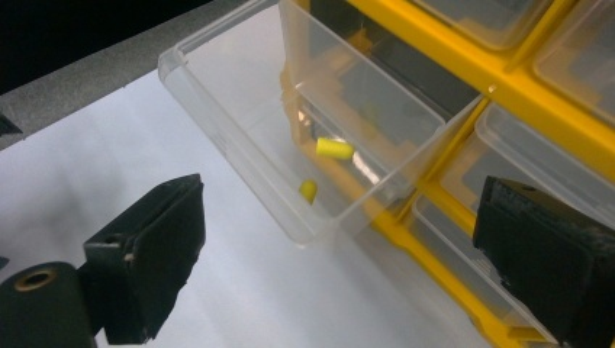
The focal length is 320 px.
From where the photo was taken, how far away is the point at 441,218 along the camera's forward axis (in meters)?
0.21

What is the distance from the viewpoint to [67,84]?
3.601 ft

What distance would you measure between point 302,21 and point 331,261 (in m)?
0.21

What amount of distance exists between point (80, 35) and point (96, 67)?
0.357 feet

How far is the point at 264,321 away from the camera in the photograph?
10.93 inches

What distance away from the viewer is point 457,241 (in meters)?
0.20

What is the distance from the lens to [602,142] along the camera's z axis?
0.10 metres

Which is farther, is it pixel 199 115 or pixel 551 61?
pixel 199 115

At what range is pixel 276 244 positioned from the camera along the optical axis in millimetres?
307

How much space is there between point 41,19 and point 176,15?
414 mm

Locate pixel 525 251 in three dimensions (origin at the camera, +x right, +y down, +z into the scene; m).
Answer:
(0.050, 0.018, 0.072)

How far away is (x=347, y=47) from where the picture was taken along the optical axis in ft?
0.52

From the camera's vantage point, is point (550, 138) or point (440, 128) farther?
point (440, 128)

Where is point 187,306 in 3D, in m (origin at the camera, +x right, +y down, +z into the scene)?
(-0.108, 0.121, 0.284)

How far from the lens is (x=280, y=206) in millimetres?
119

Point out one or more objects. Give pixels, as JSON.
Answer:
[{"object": "clear drawer", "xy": [305, 137]}]

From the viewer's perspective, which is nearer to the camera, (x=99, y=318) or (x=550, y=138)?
(x=99, y=318)

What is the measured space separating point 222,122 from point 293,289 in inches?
7.92
